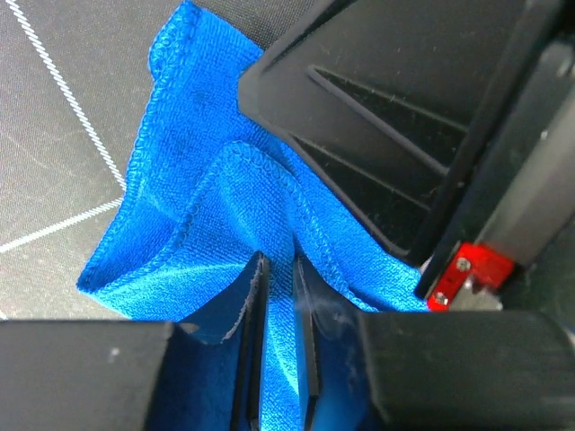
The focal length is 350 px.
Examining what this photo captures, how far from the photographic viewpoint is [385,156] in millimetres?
82

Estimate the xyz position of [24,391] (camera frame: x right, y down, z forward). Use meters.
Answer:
(-0.022, 0.015, 0.030)

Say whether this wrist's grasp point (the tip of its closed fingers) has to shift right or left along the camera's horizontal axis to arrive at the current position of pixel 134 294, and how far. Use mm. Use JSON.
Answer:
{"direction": "left", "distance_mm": 62}

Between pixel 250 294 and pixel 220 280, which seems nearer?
pixel 250 294

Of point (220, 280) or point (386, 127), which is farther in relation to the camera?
point (220, 280)

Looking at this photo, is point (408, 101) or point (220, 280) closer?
point (408, 101)

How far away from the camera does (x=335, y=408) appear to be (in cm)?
5.6

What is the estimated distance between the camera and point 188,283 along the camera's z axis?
5.85 inches

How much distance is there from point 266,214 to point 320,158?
0.05 meters

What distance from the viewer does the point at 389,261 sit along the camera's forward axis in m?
0.15

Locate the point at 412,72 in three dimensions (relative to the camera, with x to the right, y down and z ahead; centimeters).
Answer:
(2.5, -2.9, 7.0)

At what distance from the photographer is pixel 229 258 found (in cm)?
14.6

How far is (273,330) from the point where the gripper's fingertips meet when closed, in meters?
0.03

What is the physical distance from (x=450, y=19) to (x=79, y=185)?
14.6cm

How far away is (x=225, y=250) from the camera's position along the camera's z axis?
14.5 cm

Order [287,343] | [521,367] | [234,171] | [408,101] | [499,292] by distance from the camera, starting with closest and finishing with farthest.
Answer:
[521,367] → [499,292] → [408,101] → [234,171] → [287,343]

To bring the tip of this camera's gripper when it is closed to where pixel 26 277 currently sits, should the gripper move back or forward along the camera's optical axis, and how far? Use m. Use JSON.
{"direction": "forward", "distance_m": 0.022}

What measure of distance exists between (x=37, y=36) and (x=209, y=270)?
106mm

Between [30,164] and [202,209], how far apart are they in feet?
0.25

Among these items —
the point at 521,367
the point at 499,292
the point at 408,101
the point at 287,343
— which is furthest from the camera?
the point at 287,343

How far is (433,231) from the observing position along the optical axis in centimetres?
6.5

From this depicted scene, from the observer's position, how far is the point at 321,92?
8.9 cm

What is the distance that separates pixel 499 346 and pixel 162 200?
0.415 feet

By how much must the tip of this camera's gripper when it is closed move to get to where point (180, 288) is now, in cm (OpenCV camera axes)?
(-4.3, 1.2, 0.0)

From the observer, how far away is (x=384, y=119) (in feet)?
0.24

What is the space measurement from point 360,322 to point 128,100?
0.419 feet

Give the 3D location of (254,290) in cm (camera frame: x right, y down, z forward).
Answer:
(-1.0, 2.1, 10.1)
